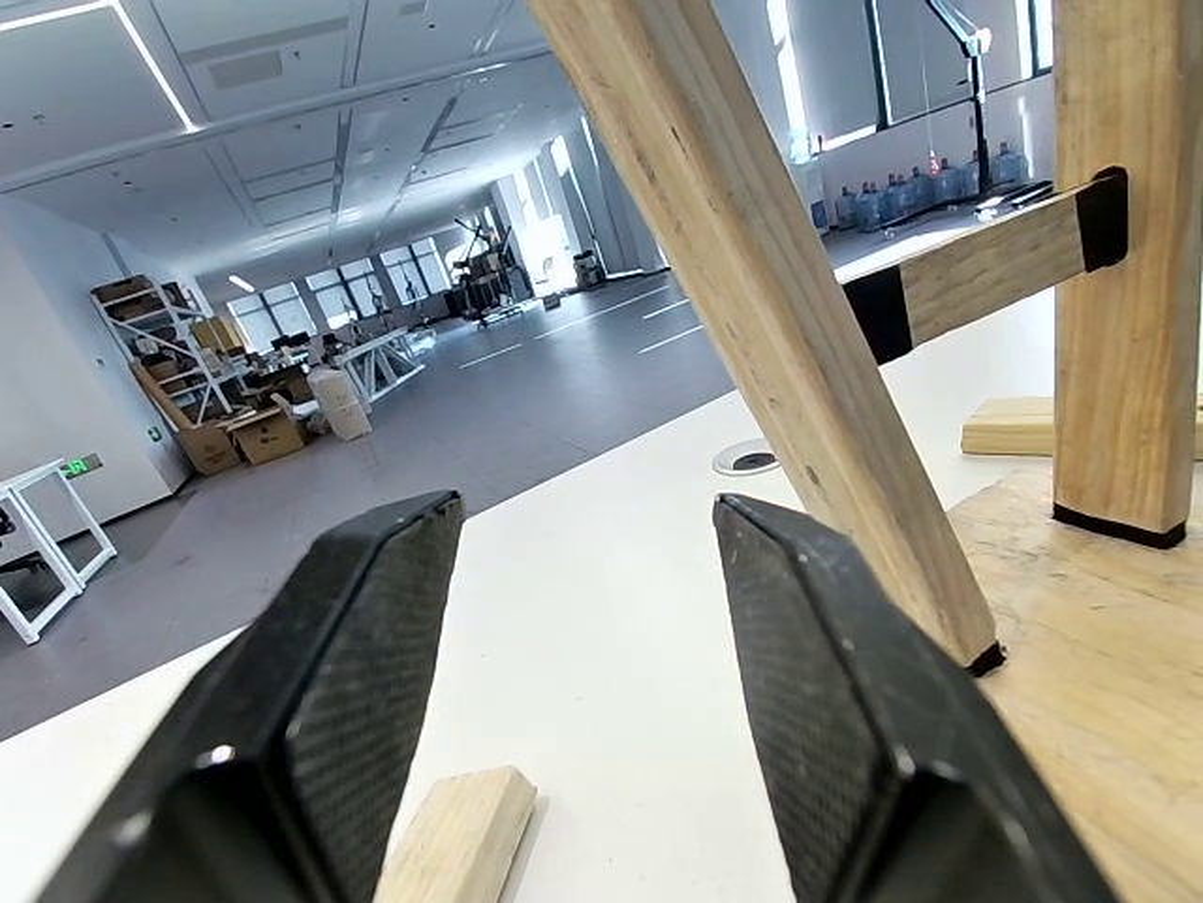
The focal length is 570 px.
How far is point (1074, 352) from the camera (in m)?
0.20
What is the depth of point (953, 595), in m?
0.16
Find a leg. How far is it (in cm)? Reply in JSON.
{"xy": [653, 66], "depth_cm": 11.4}
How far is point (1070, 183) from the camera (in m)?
0.19
